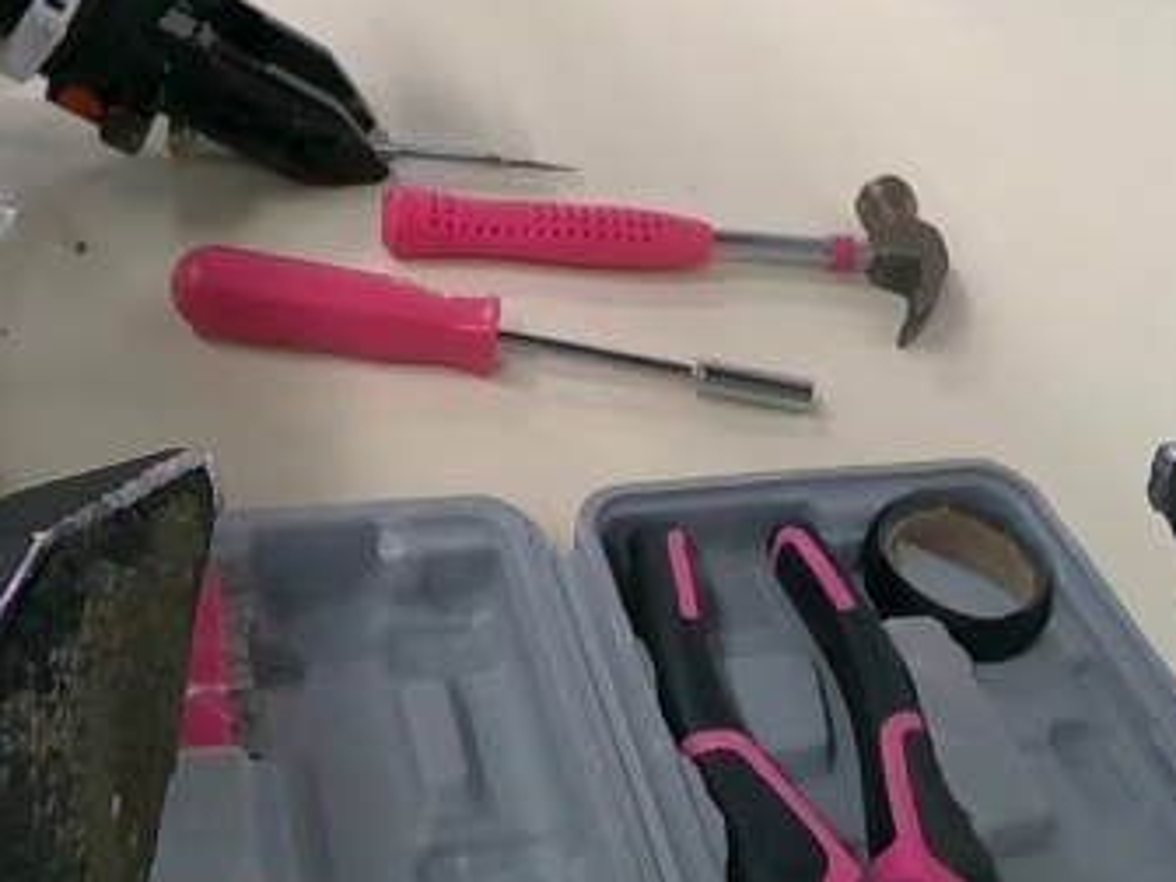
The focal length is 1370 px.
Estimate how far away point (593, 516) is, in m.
0.30
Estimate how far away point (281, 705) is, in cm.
25.7
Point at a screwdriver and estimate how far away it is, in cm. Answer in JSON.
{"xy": [232, 295], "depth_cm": 36.0}
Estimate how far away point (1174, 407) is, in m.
0.40
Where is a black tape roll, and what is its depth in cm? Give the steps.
Pixel: (925, 523)
Edge pixels: (870, 532), (1045, 620)
Apparent size = √((1045 - 870)² + (620 - 532)²) = 196 px
True size ≈ 4.3 cm
Distance = focal length · true size / apparent size = 1370 · 4.3 / 196 = 30.1 cm
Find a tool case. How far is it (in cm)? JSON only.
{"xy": [460, 813], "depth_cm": 25.0}
